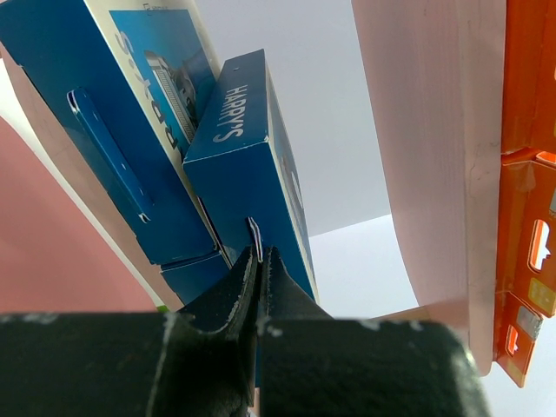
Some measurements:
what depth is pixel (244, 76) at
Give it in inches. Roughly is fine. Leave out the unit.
9
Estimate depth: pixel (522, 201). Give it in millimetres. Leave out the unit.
160
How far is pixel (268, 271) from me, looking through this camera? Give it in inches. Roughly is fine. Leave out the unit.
4
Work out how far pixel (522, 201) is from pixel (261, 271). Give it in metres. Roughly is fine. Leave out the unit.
0.13
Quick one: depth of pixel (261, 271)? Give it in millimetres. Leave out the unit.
111
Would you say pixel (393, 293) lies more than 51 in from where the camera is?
no
